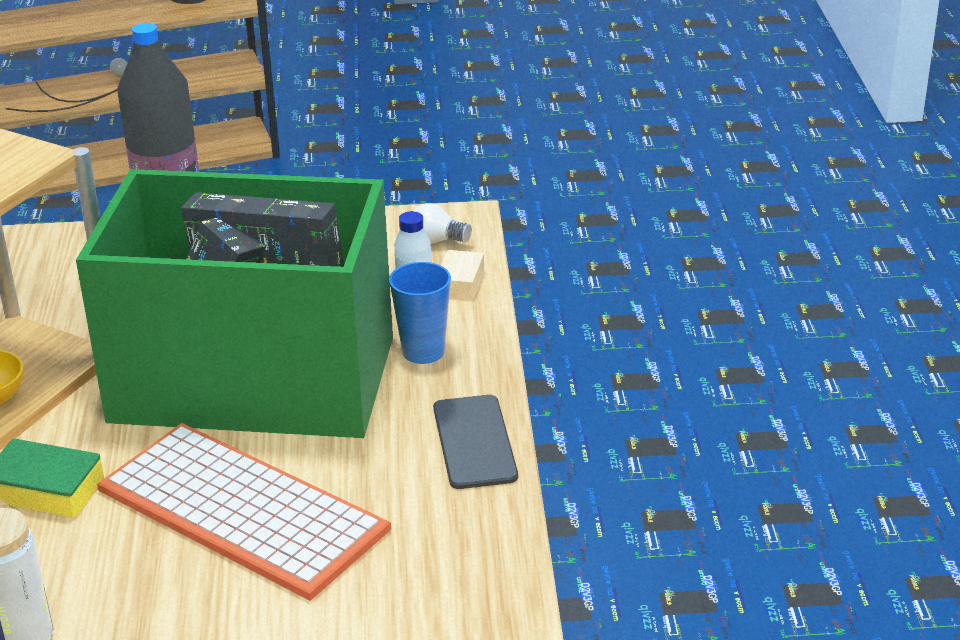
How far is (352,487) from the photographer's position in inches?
71.67

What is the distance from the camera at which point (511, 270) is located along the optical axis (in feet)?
10.88

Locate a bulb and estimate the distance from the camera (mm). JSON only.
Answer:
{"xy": [442, 225], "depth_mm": 2201}

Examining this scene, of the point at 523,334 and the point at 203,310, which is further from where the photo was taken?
the point at 523,334

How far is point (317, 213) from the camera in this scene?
5.969ft

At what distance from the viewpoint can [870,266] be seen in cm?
330.0

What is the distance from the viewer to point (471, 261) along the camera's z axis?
214.3cm

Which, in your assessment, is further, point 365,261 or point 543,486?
point 543,486

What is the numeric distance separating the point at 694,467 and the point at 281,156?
53.67 inches

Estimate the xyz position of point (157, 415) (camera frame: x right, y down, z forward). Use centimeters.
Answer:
(-36.5, 10.8, 190.9)

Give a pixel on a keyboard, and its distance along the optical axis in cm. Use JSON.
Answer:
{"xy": [246, 510], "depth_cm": 176.6}

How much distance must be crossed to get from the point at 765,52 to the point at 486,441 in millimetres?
2477

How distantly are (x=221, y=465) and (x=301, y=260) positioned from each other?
239mm

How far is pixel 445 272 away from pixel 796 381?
3.887 feet

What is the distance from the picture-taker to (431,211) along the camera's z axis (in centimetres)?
220.4

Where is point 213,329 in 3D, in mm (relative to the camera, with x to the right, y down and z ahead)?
(-290, 10, 1832)

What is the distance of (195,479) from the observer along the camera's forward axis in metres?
1.81

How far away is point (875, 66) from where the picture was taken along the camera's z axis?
385.1 centimetres

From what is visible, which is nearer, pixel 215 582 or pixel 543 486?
pixel 215 582
